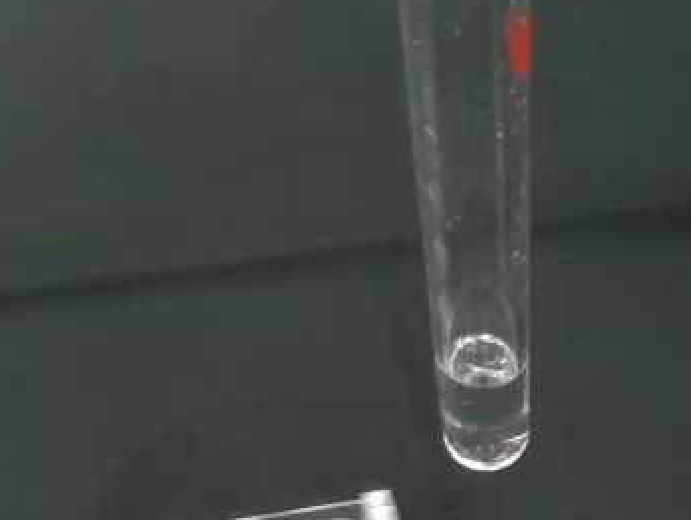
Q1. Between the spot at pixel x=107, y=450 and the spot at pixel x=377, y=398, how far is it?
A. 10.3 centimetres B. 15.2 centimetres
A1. A. 10.3 centimetres

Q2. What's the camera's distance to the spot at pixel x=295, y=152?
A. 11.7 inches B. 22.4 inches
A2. B. 22.4 inches

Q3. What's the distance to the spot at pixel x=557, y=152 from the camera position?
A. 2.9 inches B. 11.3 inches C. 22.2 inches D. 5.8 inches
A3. C. 22.2 inches

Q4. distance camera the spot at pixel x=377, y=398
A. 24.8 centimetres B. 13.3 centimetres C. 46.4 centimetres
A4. C. 46.4 centimetres

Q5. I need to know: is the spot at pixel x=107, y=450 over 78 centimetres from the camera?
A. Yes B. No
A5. B. No

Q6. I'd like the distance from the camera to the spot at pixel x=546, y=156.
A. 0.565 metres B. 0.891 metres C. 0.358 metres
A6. A. 0.565 metres

